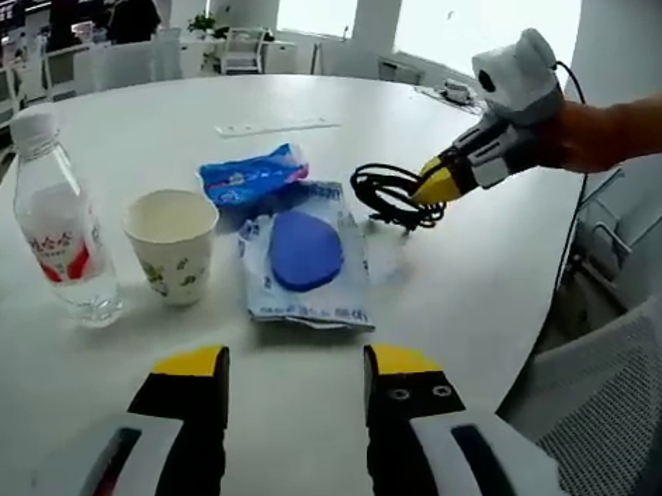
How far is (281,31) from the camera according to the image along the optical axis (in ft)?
10.85

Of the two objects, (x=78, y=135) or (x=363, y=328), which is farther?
(x=78, y=135)

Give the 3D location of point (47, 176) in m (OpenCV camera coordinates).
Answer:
(-0.157, -0.036, 0.105)

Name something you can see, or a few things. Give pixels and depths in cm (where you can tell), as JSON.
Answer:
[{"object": "blue-and-white packet", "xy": [347, 288], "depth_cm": 27.9}, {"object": "coil", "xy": [391, 194]}]

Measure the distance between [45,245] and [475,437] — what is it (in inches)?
8.65

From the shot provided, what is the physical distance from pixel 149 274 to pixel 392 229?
28.6cm

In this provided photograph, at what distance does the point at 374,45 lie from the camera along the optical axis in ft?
8.85

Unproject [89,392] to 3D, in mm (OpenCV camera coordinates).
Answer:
(-171, 114, 144)

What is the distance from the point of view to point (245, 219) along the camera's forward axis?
0.33m

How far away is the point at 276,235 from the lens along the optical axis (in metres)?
0.30

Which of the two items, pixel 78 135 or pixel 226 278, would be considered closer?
pixel 226 278

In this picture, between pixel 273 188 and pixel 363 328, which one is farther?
pixel 273 188

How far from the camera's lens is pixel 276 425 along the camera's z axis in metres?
0.18

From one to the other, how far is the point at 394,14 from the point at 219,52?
2.05 metres

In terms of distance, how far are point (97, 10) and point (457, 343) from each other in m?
3.69

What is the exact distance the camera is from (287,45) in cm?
300.9

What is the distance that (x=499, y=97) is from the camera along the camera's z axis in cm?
20.3

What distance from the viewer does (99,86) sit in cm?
68.8
